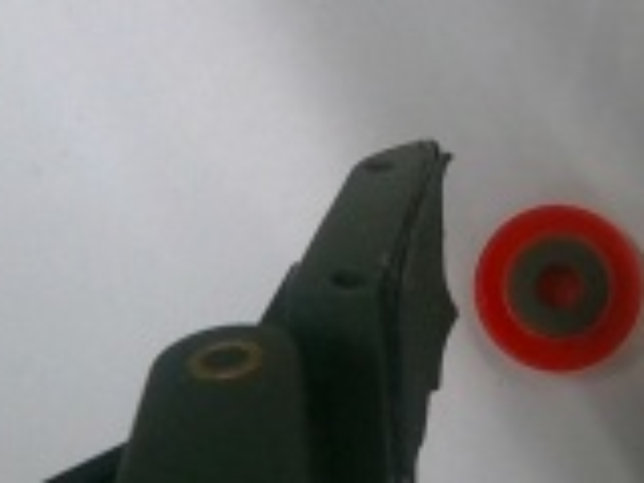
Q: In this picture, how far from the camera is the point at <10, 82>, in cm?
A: 19.3
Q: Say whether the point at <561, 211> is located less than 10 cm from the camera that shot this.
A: No.
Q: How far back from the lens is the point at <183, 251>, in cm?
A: 17.6
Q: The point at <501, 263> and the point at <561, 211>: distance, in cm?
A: 1.4
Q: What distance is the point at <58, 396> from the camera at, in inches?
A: 6.9
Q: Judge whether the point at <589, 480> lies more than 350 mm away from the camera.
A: No.
